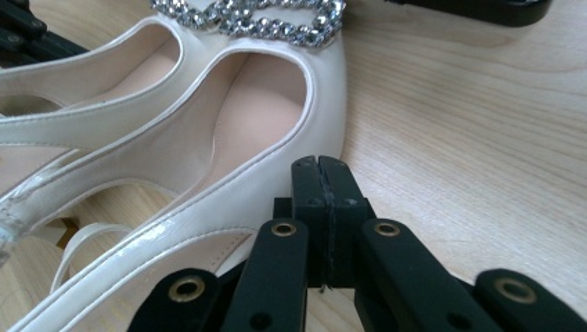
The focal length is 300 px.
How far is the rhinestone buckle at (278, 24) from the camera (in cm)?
15.7
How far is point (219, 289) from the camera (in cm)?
5.7
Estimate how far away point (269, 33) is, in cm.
14.6
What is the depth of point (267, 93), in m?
0.174
